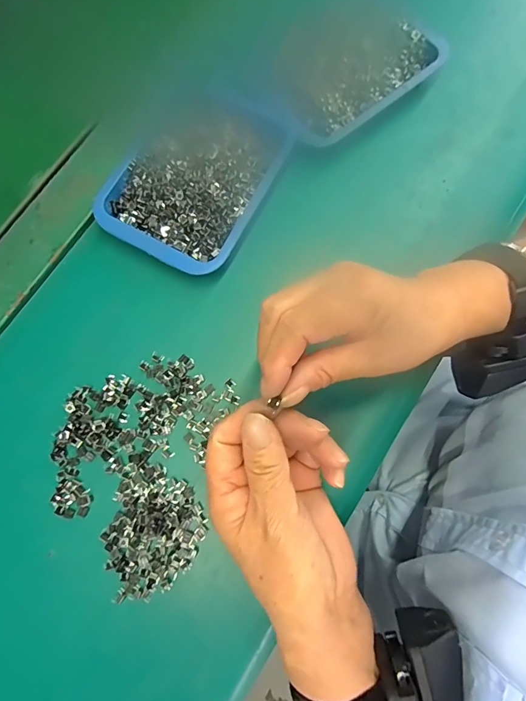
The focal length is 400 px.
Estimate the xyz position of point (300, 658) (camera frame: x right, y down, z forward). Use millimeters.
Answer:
(19, 160, 211)

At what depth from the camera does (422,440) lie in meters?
0.415

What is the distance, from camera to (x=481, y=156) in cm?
34.6

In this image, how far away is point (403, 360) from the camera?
22.1 centimetres

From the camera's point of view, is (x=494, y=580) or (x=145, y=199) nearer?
(x=494, y=580)

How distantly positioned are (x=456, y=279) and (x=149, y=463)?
0.246m

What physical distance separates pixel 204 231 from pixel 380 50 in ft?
0.691

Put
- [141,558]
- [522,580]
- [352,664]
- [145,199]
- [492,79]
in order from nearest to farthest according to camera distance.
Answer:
[522,580]
[352,664]
[141,558]
[145,199]
[492,79]

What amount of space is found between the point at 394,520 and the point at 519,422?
168 millimetres

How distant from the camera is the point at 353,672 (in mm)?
215

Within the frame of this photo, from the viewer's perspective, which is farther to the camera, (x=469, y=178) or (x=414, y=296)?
(x=469, y=178)

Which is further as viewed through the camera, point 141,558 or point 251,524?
point 141,558

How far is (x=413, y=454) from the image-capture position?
1.339 feet

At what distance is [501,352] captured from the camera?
25.7 centimetres

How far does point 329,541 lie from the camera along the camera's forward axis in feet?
0.748

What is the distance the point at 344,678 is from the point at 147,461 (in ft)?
0.589

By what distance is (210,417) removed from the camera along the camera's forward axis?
30.5cm

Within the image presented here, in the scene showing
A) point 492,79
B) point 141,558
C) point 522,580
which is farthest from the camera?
point 492,79

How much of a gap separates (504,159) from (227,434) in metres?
0.336

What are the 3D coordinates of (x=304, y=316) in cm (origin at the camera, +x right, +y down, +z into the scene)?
(2.0, -1.6, 19.6)

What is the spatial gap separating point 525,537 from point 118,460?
259 mm

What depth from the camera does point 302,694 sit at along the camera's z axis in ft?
0.708

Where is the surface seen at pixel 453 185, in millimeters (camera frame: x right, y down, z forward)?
(161, -140, 341)
